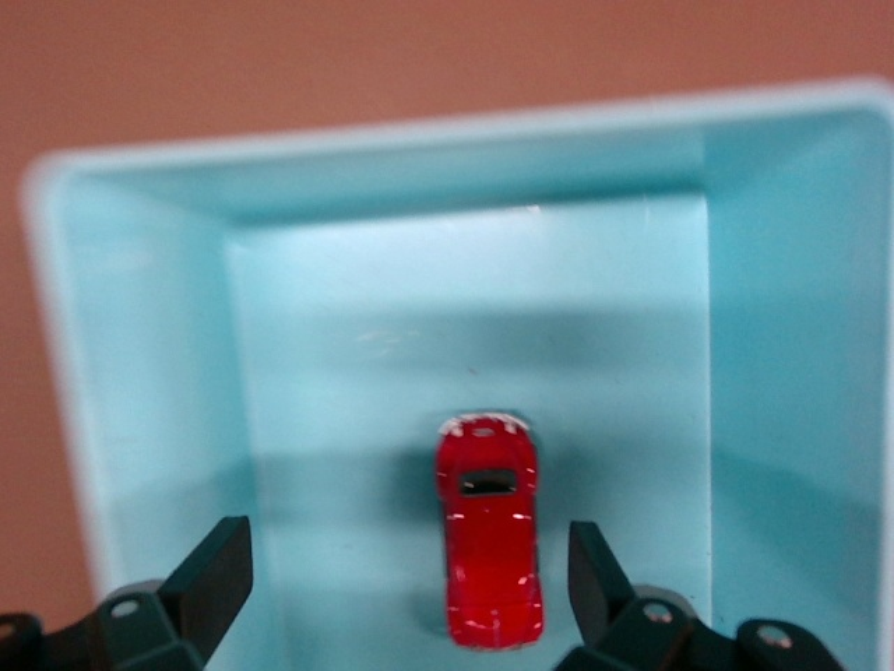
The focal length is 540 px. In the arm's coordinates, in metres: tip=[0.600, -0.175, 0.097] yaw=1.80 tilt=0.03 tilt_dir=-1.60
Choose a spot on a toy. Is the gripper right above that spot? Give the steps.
Toy: pixel (485, 453)
Going straight down, the gripper lands at: (432, 442)
Gap right in the image ≈ 0.024 m
Gap up in the image ≈ 0.003 m
Image right, in the arm's axes = (cos(yaw), sin(yaw)) = (cos(1.80), sin(1.80)) = (-0.227, 0.974)
Image up, in the arm's axes = (-sin(yaw), cos(yaw)) = (-0.974, -0.227)
Move = gap right × image right + gap up × image up = 0.024 × (-0.227, 0.974) + 0.003 × (-0.974, -0.227) = (-0.008, 0.023) m
New position = tip + move = (0.600, -0.175) + (-0.008, 0.023) = (0.592, -0.152) m
Distance to move = √((-0.008)² + 0.023²) = 0.024 m
Lined up (within 0.02 m)? 0.024 ≥ 0.02, so no
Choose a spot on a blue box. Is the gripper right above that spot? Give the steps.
Blue box: pixel (653, 278)
Going straight down, the gripper lands at: (432, 442)
Gap right in the image ≈ 0.101 m
Gap up in the image ≈ 0.077 m
Image right, in the arm's axes = (cos(yaw), sin(yaw)) = (cos(1.80), sin(1.80)) = (-0.227, 0.974)
Image up, in the arm's axes = (-sin(yaw), cos(yaw)) = (-0.974, -0.227)
Move = gap right × image right + gap up × image up = 0.101 × (-0.227, 0.974) + 0.077 × (-0.974, -0.227) = (-0.098, 0.081) m
New position = tip + move = (0.600, -0.175) + (-0.098, 0.081) = (0.502, -0.094) m
Distance to move = √((-0.098)² + 0.081²) = 0.127 m
Lined up (within 0.02 m)? 0.127 ≥ 0.02, so no
